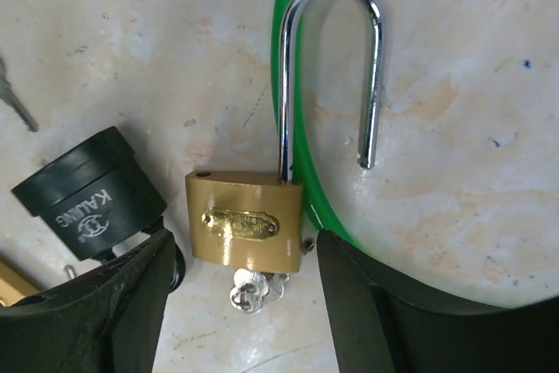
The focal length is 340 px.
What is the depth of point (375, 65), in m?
0.145
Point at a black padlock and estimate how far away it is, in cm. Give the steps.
Location: (93, 196)
Edges: (52, 230), (143, 172)
Size in the image = √((143 - 52)² + (230 - 172)²) = 108 px
Physical size ≈ 5.2 cm
Depth = focal length × physical size / size in the image = 340 × 5.2 / 108 = 16.4 cm
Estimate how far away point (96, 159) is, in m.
0.147
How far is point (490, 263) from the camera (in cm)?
17.2
